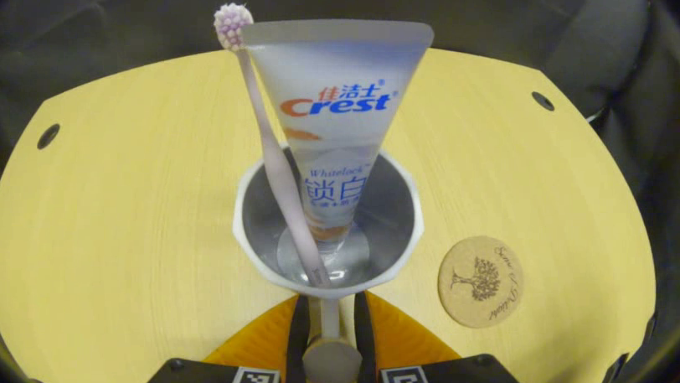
### I need the depth offset of the spot at (373, 7) relative to the spot at (328, 194), please.
9.8 inches.

### I need the depth offset of the spot at (165, 105) relative to the spot at (399, 81), please.
9.0 inches.

### I need the depth offset of the spot at (524, 36) relative to the spot at (174, 26), please.
3.2 inches.

### Give the depth of the spot at (163, 142) relative to the camera.
10.1 inches.

### What's the as-the-crow-flies distance from the spot at (165, 105) to the spot at (163, 142)?
3.3 inches.

